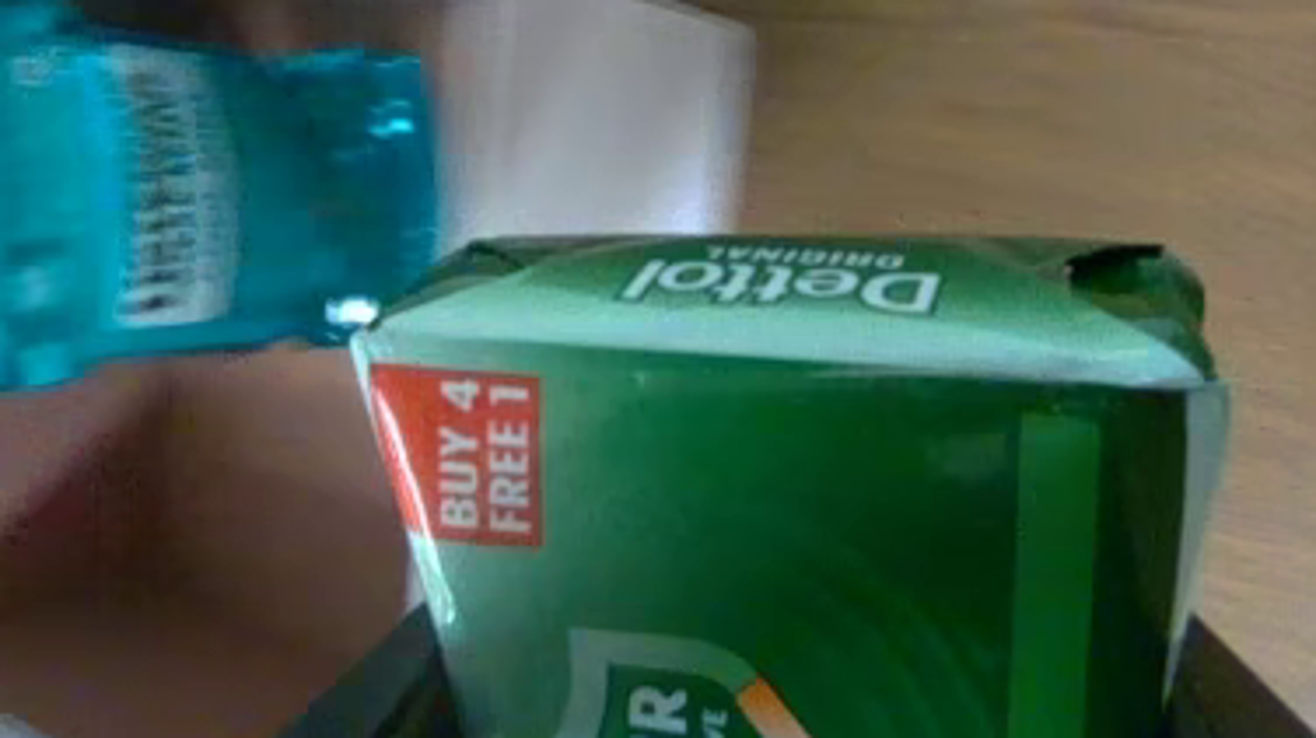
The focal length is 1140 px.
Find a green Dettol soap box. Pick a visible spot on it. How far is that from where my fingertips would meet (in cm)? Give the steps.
Where the fingertips would meet: pixel (743, 636), depth: about 9.5 cm
Green Dettol soap box: pixel (806, 470), depth: about 6.8 cm
Forward = object depth - fingertip depth = 6.8 - 9.5 = -2.7 cm
Right of the fingertips: about 0.4 cm
Down from the fingertips: about -2.0 cm
Distance = sqrt(forward^2 + right^2 + down^2) = sqrt((-2.7)^2 + 0.4^2 + (-2.0)^2) = 3.4 cm
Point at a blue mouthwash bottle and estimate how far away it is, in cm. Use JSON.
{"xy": [43, 194], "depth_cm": 21.4}
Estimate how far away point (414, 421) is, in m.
0.074
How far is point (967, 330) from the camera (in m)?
0.067
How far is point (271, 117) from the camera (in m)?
0.249
